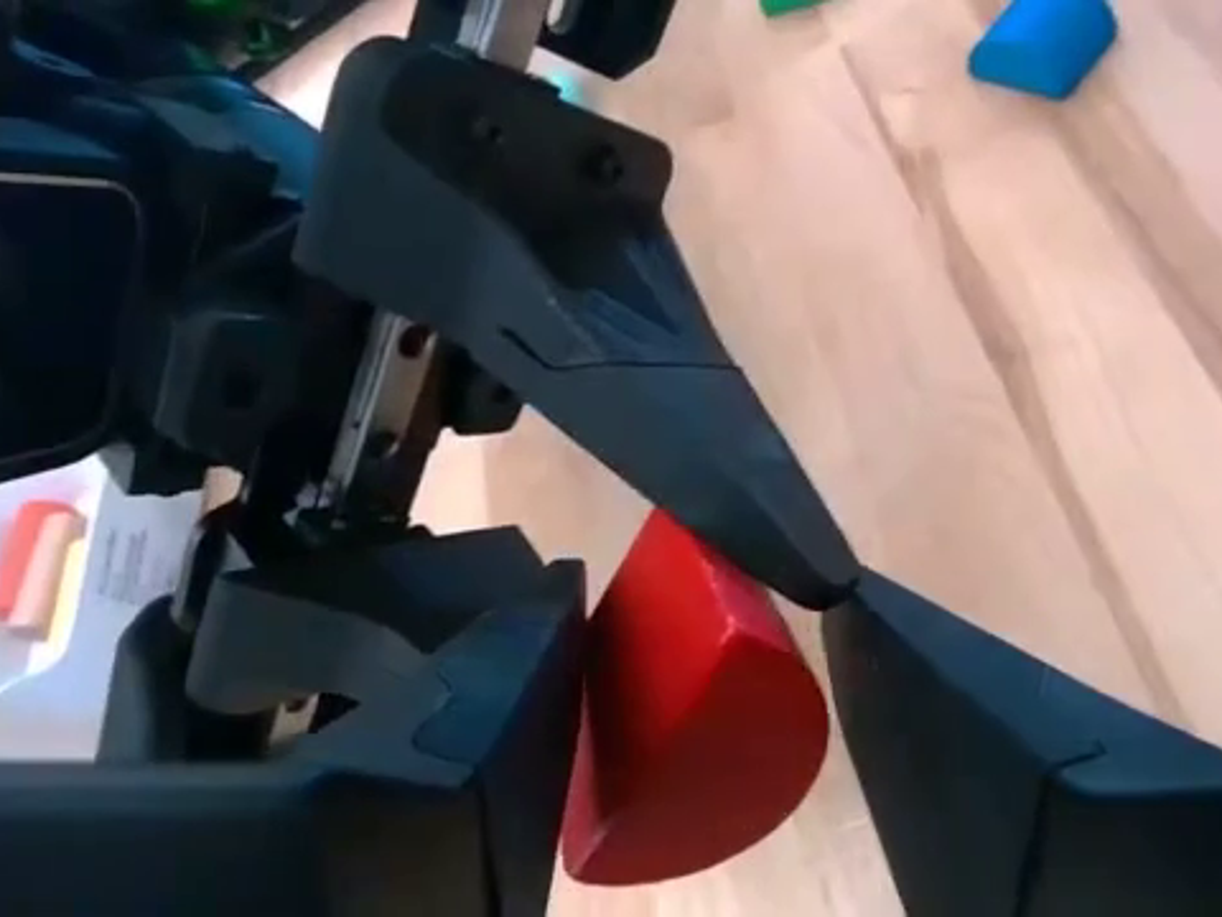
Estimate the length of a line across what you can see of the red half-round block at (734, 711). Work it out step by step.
Actual size ≈ 2.7 cm
Edges: (585, 693), (825, 723)
Size in the image = √((825 − 585)² + (723 − 693)²) = 242 px
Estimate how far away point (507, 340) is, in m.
0.10
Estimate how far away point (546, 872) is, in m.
0.08
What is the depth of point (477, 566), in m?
0.15
